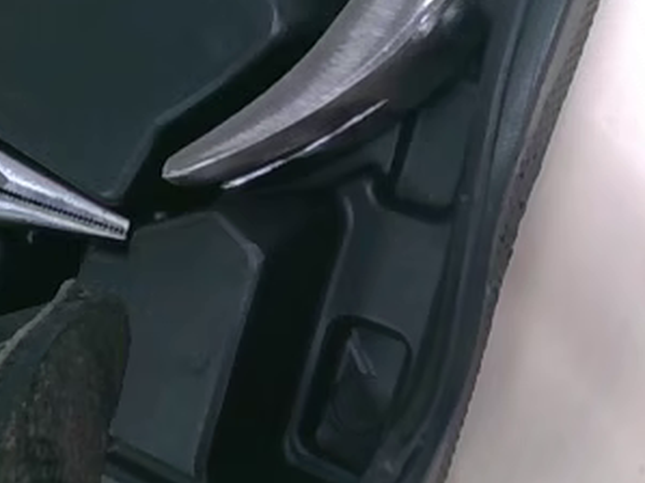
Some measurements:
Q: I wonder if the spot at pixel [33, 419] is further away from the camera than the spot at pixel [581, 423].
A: no
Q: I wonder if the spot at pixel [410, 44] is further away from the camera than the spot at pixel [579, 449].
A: no
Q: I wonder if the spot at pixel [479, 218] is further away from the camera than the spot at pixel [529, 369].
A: no
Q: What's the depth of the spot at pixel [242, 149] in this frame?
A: around 116 mm
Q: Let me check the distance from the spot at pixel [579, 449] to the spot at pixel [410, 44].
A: around 66 mm
